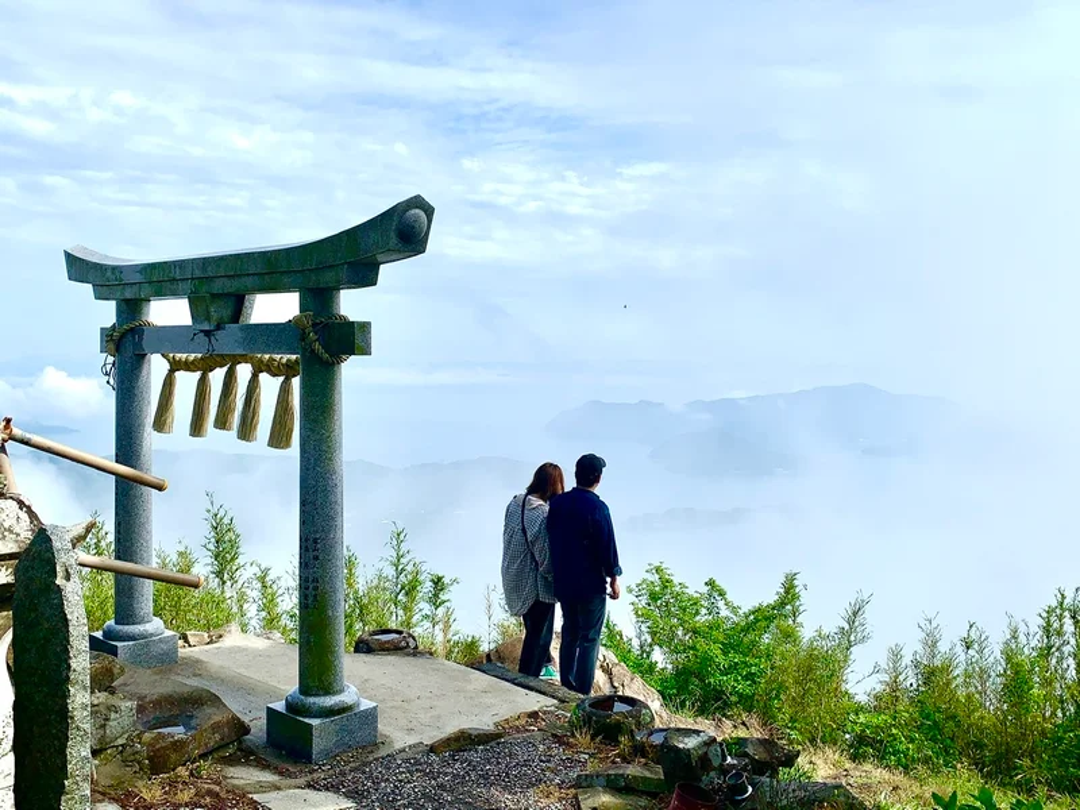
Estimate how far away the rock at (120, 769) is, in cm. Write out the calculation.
Edge pixels: (92, 766), (147, 766)
True span ~ 29.4 cm
Span in pixels = 147 - 92 = 55 px
Focal length ~ 1030 px
Distance = focal length * true span / span in pixels = 1030 * 29.4 / 55 = 550.6 cm
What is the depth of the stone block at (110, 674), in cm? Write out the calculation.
Edge pixels: (102, 652), (102, 692)
True span ~ 24.1 cm
Span in pixels = 692 - 652 = 40 px
Distance = focal length * true span / span in pixels = 1030 * 24.1 / 40 = 620.6 cm
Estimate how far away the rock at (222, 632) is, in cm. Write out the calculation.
Edge pixels: (208, 641), (239, 628)
True span ~ 30.7 cm
Span in pixels = sqrt((239 - 208)**2 + (641 - 628)**2) = 34 px
Distance = focal length * true span / span in pixels = 1030 * 30.7 / 34 = 930.0 cm
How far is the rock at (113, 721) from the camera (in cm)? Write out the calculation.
Edge pixels: (104, 691), (104, 749)
True span ~ 30.9 cm
Span in pixels = 749 - 691 = 58 px
Distance = focal length * true span / span in pixels = 1030 * 30.9 / 58 = 548.7 cm
